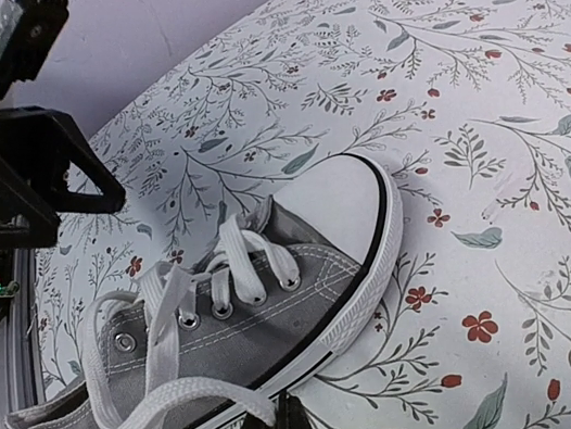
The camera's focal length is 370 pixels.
the surface at column 230, row 17 or the surface at column 30, row 341 nearer camera: the surface at column 30, row 341
depth reading for the surface at column 146, row 21: 54.9 centimetres
est. distance the surface at column 230, row 17 to the surface at column 146, row 21: 16.1 centimetres
lens-to-surface at column 223, row 377 distance: 15.6 centimetres
measured depth of the surface at column 344, row 9: 42.3 centimetres
